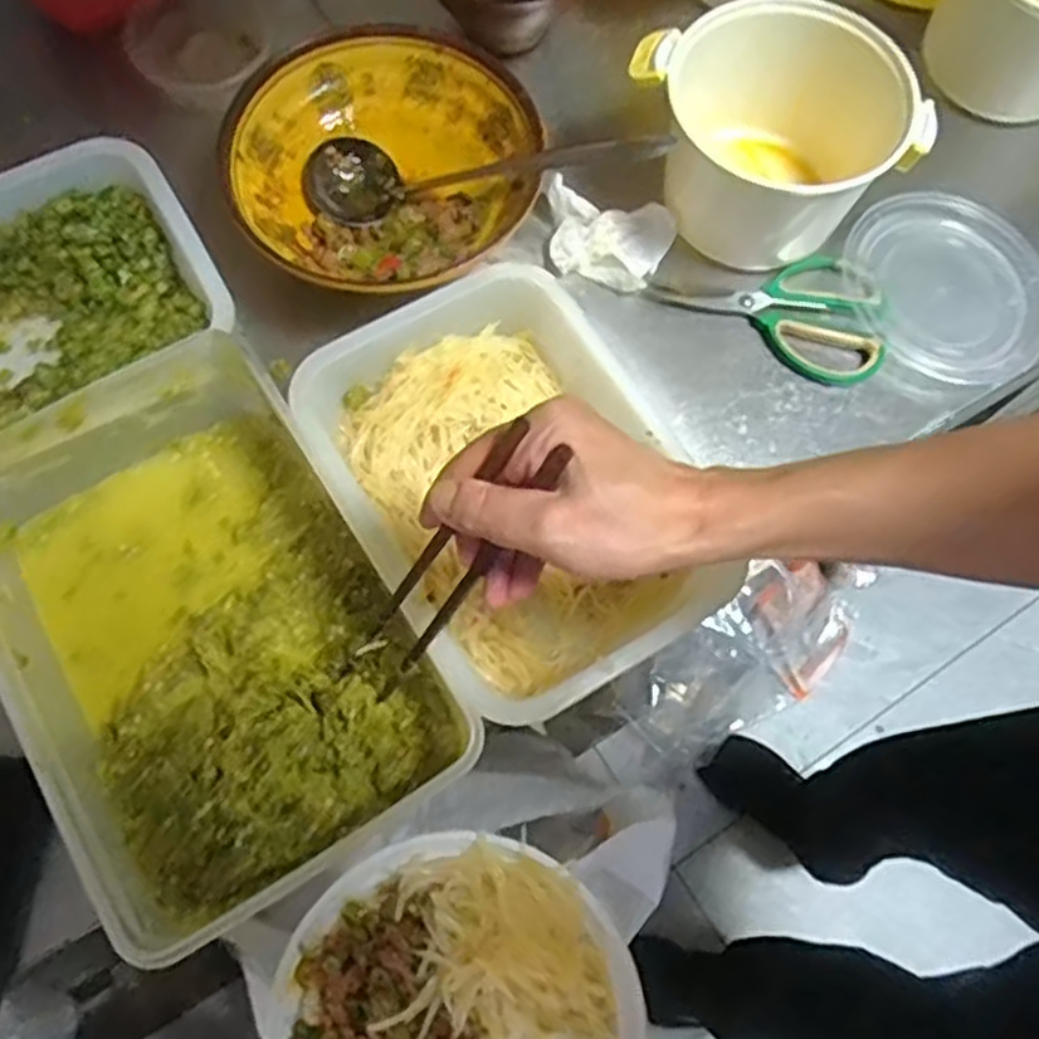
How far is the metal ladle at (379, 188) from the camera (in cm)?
62.2
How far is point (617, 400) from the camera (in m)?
0.53
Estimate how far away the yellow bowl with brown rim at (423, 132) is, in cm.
64.1
